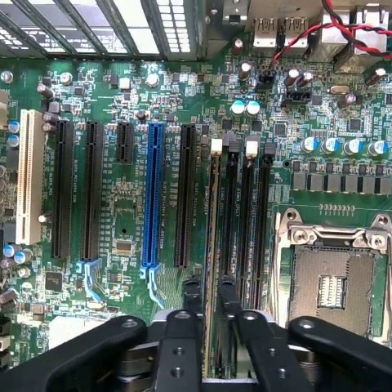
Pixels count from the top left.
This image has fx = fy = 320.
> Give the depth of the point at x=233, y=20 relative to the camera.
18.1 centimeters
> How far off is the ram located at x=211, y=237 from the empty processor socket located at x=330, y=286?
8.3 centimeters
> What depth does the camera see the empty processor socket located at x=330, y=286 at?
20.4 centimeters
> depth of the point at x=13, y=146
20.5 centimeters
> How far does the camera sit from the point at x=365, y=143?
20.4 centimeters
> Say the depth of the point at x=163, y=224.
20.9 centimeters
